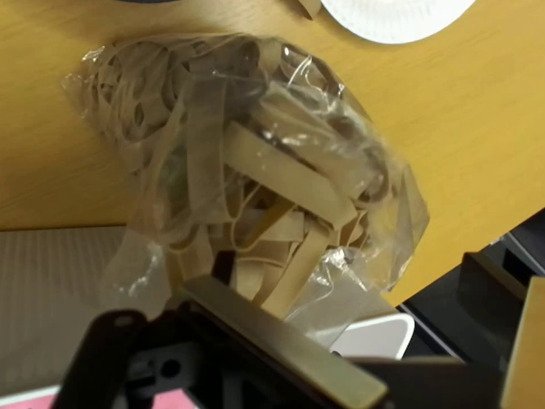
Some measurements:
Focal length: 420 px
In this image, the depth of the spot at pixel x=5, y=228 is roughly 30.3 centimetres.
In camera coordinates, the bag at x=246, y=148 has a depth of 14.6 centimetres.
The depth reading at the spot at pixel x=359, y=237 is 19.5 centimetres.
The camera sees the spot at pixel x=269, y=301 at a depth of 19.3 centimetres.
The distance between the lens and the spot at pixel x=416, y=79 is 40.3 centimetres.
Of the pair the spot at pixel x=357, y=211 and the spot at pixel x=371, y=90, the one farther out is the spot at pixel x=371, y=90.
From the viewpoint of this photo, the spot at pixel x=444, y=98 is 43.3 centimetres away.
